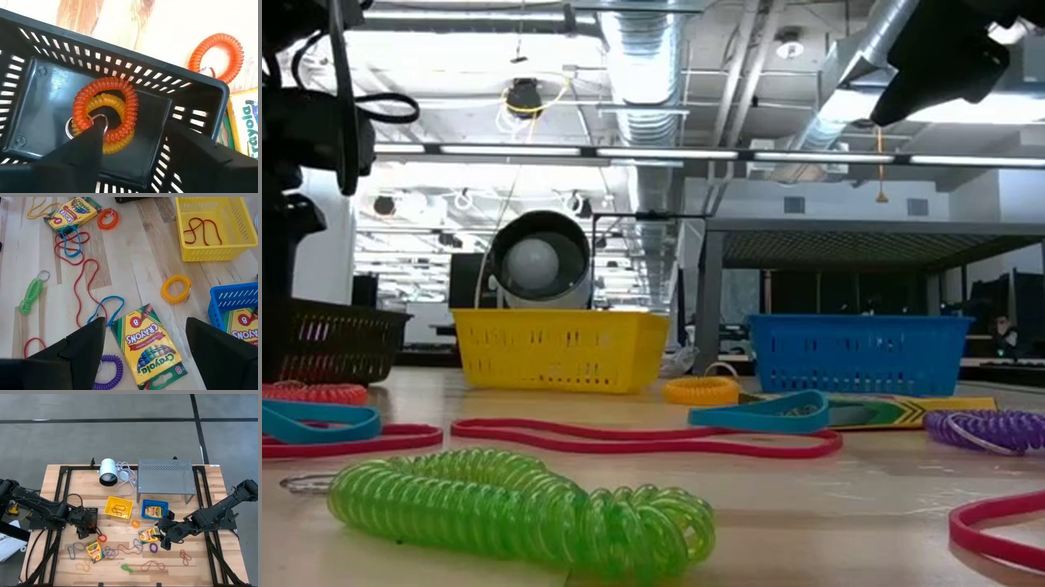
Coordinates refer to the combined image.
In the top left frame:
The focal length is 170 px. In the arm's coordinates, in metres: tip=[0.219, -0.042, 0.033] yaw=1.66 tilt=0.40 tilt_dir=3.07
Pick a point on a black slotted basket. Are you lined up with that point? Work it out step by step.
Black slotted basket: at (109, 48)
Where the gripper would land: (132, 124)
Gap right in the picture: about -0.018 m
Gap up in the picture: about 0.048 m
Picture right, in the arm's axes = (cos(yaw), sin(yaw)) = (cos(1.66), sin(1.66)) = (-0.089, 0.996)
Picture up, in the arm's axes = (-sin(yaw), cos(yaw)) = (-0.996, -0.089)
Move = gap right * picture right + gap up * picture up = -0.018 * (-0.089, 0.996) + 0.048 * (-0.996, -0.089) = (-0.046, -0.022) m
Target = tip + move = (0.219, -0.042) + (-0.046, -0.022) = (0.173, -0.064) m
Distance to move = sqrt((-0.046)^2 + (-0.022)^2) = 0.051 m
Lined up (within 0.02 m)? 0.051 >= 0.02, so no
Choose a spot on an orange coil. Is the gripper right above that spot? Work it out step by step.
Orange coil: at (217, 56)
Where the gripper would land: (132, 124)
Gap right in the picture: about 0.084 m
Gap up in the picture: about 0.061 m
Picture right, in the arm's axes = (cos(yaw), sin(yaw)) = (cos(1.66), sin(1.66)) = (-0.089, 0.996)
Picture up, in the arm's axes = (-sin(yaw), cos(yaw)) = (-0.996, -0.089)
Move = gap right * picture right + gap up * picture up = 0.084 * (-0.089, 0.996) + 0.061 * (-0.996, -0.089) = (-0.068, 0.078) m
Target = tip + move = (0.219, -0.042) + (-0.068, 0.078) = (0.151, 0.036) m
Distance to move = sqrt((-0.068)^2 + 0.078^2) = 0.103 m
Lined up (within 0.02 m)? 0.103 >= 0.02, so no
